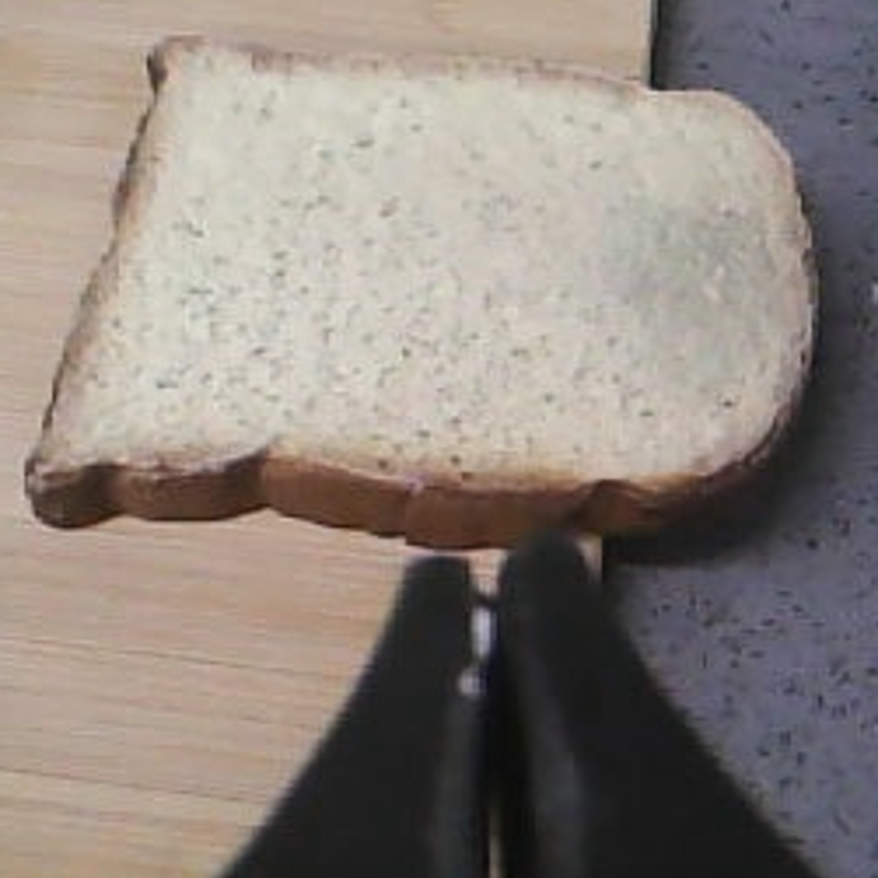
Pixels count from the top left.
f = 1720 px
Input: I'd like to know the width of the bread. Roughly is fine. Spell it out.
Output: fourteen centimetres
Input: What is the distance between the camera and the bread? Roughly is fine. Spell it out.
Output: thirty-three centimetres
